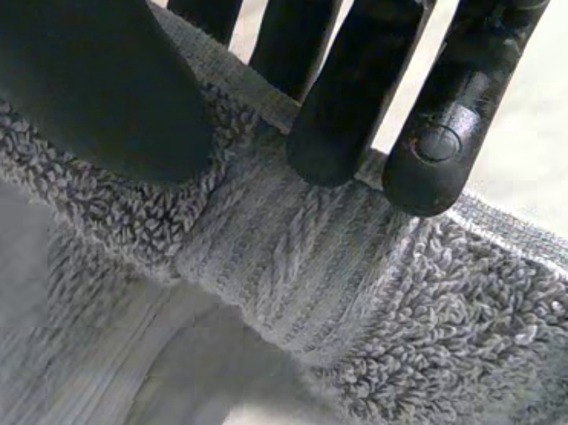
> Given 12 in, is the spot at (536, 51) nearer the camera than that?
no
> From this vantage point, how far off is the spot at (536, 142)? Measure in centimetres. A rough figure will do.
66 cm
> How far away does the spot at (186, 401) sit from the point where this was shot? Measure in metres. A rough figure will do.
0.56 m
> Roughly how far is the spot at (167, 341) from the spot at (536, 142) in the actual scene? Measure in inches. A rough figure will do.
17 in
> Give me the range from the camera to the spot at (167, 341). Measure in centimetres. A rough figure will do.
57 cm
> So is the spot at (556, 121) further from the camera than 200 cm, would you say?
no
